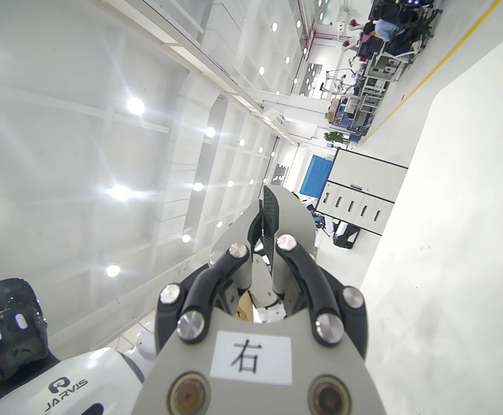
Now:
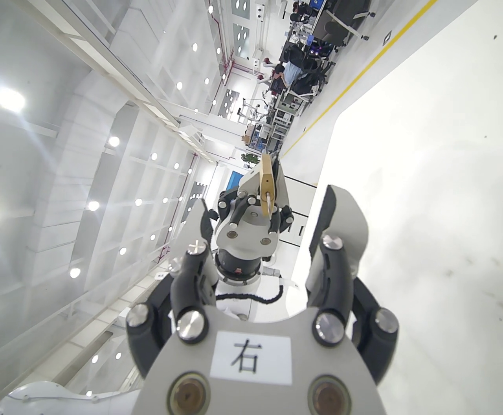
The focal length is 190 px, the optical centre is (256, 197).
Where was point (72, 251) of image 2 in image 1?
[185, 222]
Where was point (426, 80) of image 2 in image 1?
out of view
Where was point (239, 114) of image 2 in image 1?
[321, 89]
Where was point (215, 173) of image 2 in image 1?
[296, 155]
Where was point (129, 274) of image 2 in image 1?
hidden
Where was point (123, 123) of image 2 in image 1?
[216, 115]
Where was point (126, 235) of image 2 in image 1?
[219, 212]
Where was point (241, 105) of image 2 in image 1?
[324, 79]
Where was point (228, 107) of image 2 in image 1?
[310, 83]
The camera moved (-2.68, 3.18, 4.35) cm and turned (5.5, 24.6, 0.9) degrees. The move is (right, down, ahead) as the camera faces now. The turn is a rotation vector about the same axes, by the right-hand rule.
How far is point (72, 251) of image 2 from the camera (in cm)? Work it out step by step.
In image 1: (185, 222)
Lens distortion: too large to triangulate
Depth ≈ 365.5 cm
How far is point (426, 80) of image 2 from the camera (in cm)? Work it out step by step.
In image 1: out of view, so can't triangulate
Depth ≈ 26.2 cm
